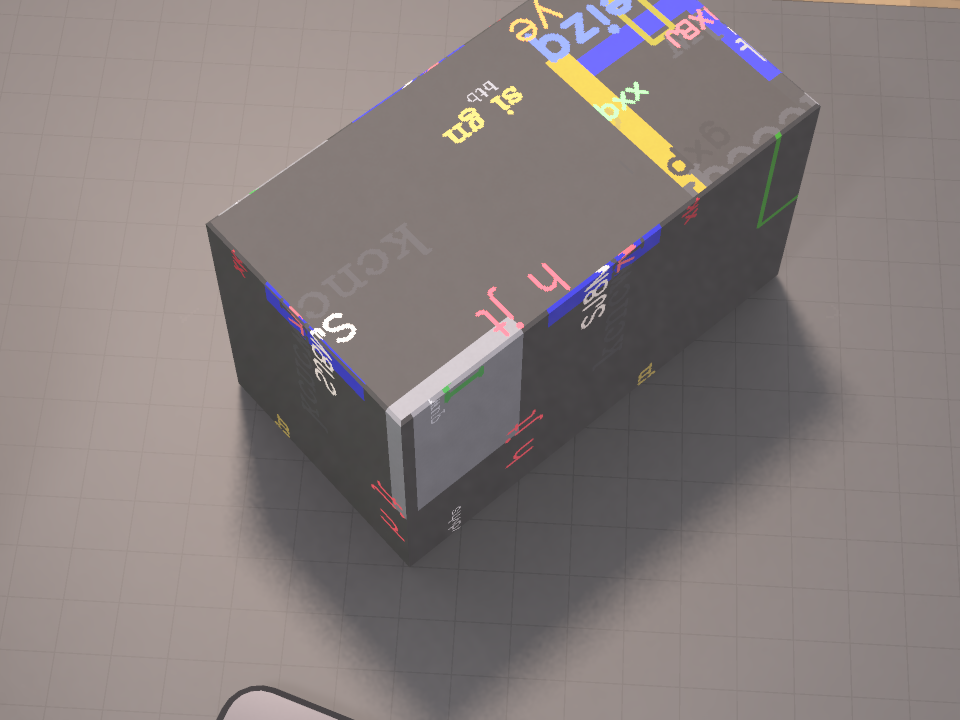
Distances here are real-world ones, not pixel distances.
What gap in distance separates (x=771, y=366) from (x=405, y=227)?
11.8 cm

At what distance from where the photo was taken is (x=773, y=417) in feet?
1.670

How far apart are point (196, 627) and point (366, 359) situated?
9.2cm

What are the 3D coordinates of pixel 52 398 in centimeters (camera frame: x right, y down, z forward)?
(-10.7, 1.0, 51.1)

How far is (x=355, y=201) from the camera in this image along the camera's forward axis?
1.476 ft

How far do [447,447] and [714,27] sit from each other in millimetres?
117

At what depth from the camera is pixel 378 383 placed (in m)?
0.428

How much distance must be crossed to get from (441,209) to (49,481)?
12.6 cm

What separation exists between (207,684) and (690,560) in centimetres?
11.8

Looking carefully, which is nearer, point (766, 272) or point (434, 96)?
point (434, 96)

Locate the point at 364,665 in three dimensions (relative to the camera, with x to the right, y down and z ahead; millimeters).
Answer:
(-27, 71, 477)

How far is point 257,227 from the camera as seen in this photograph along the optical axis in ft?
1.465

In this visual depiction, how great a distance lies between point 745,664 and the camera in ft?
1.567

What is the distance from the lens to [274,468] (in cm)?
50.2

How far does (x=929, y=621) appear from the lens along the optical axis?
483 mm

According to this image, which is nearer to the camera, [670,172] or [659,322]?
[670,172]

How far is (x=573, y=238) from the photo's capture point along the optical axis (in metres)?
0.445

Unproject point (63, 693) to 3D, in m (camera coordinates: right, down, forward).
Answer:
(-0.097, 0.077, 0.473)

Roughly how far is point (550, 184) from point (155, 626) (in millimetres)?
140

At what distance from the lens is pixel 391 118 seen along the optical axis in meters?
0.461
